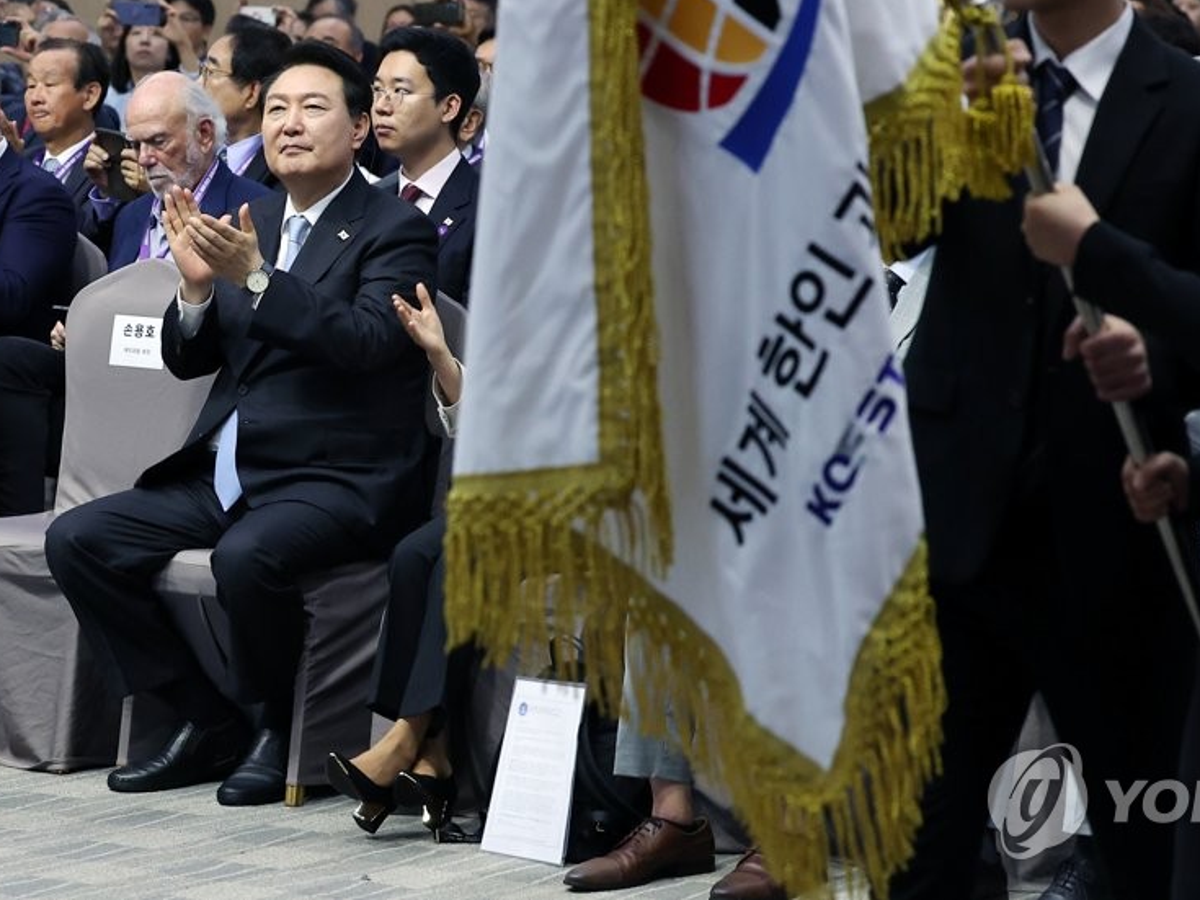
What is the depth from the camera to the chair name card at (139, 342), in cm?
1054.1
